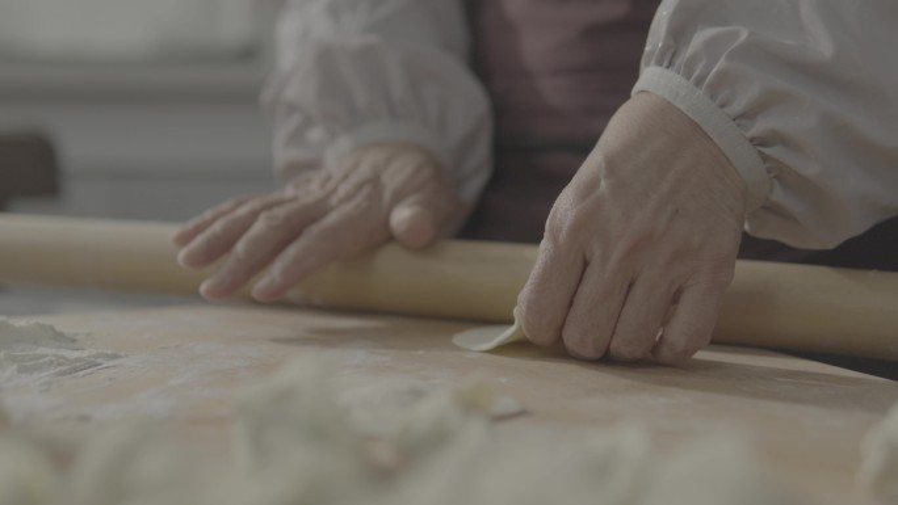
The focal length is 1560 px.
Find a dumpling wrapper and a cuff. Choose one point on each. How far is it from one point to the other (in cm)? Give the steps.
Dumpling wrapper: at (490, 336), depth ≈ 72.5 cm
Cuff: at (712, 127), depth ≈ 67.1 cm
Offset in the image plane ≈ 13.2 cm
Depth offset = 72.5 - 67.1 = 5.4 cm
Distance = √(offset in the image plane² + depth offset²) = √(13.2² + 5.4²) = 14.3 cm
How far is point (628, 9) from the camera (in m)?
0.829
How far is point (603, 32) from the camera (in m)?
0.845
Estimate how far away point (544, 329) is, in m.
0.666
